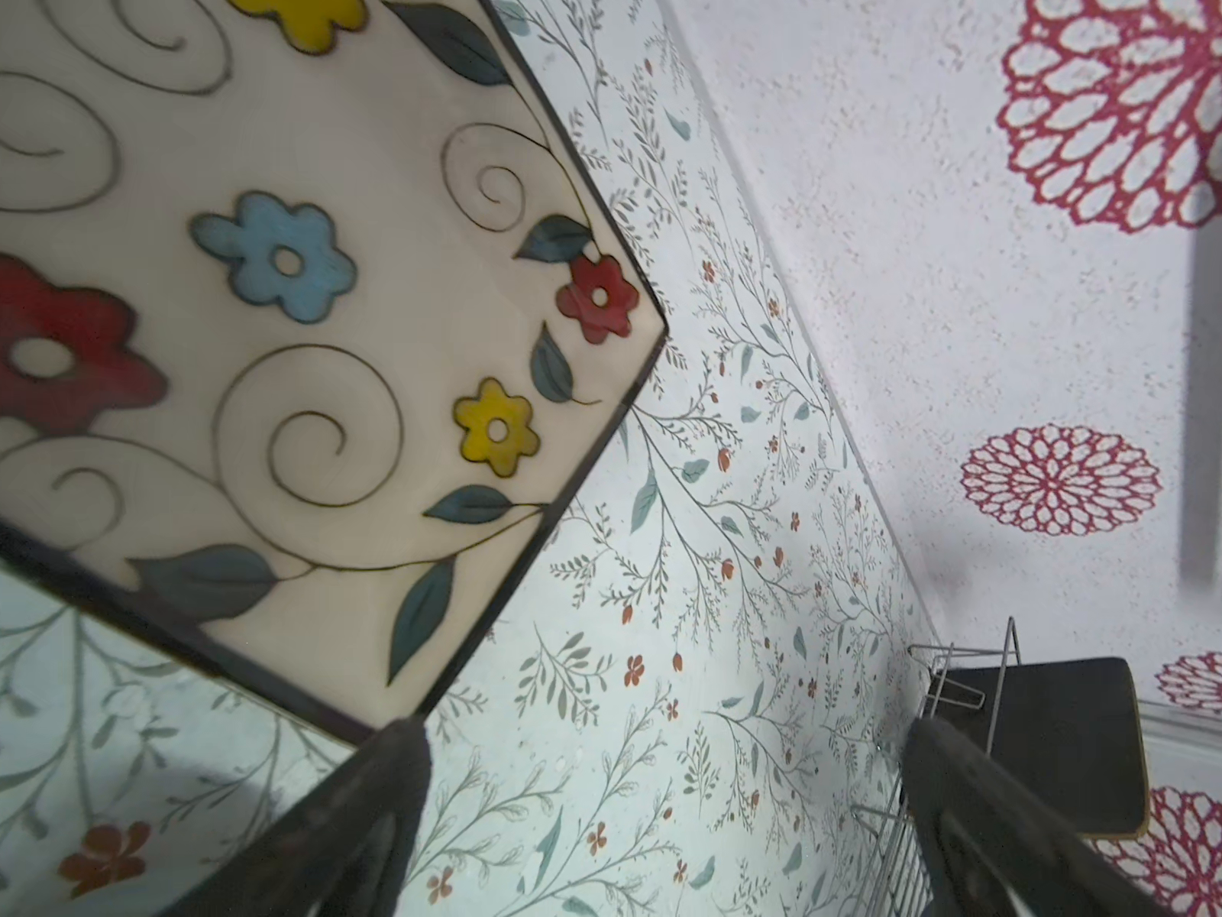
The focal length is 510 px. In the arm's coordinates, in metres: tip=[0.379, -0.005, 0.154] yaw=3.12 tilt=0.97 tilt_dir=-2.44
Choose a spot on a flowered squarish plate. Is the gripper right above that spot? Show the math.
Flowered squarish plate: at (321, 316)
Going straight down, the gripper lands at: (414, 652)
Error right in the picture ≈ -0.030 m
Error up in the picture ≈ 0.097 m
Picture right, in the arm's axes = (cos(yaw), sin(yaw)) = (cos(3.12), sin(3.12)) = (-1.000, 0.022)
Picture up, in the arm's axes = (-sin(yaw), cos(yaw)) = (-0.022, -1.000)
Move = error right · picture right + error up · picture up = -0.030 · (-1.000, 0.022) + 0.097 · (-0.022, -1.000) = (0.028, -0.098) m
Target = tip + move = (0.379, -0.005) + (0.028, -0.098) = (0.407, -0.103) m
Distance to move = √(0.028² + (-0.098)²) = 0.102 m
Lined up (within 0.02 m)? 0.102 ≥ 0.02, so no
